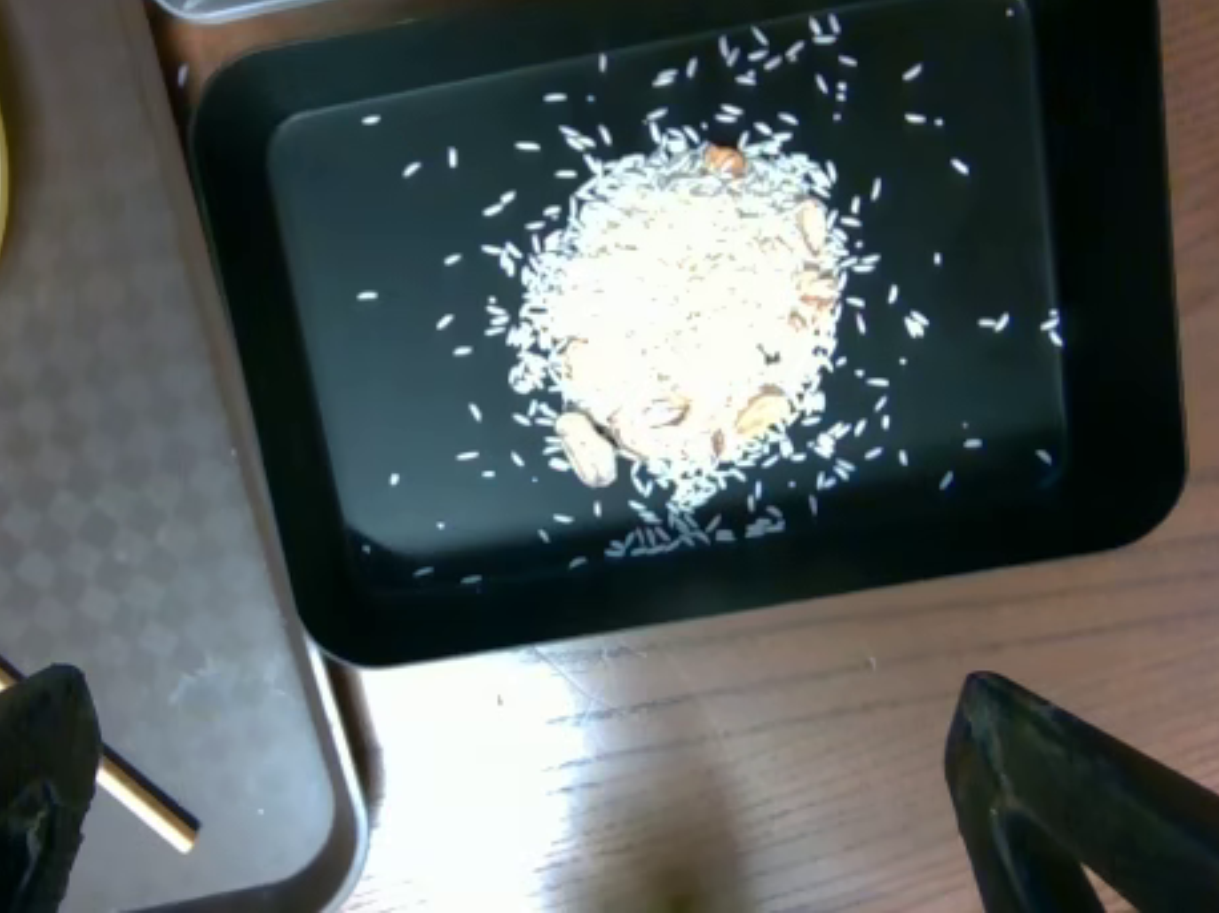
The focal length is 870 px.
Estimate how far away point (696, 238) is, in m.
0.281
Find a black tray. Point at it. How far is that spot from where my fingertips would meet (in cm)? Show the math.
Where the fingertips would meet: pixel (509, 747), depth: about 9.5 cm
Black tray: pixel (1042, 230), depth: about 28.0 cm
Ahead = object depth - fingertip depth = 28.0 - 9.5 = 18.5 cm
Right of the fingertips: about 17.4 cm
Down from the fingertips: about -10.0 cm
Total distance = sqrt(ahead^2 + right^2 + down^2) = sqrt(18.5^2 + 17.4^2 + (-10.0)^2) = 27.3 cm
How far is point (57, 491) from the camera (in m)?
0.301
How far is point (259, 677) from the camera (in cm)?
31.0
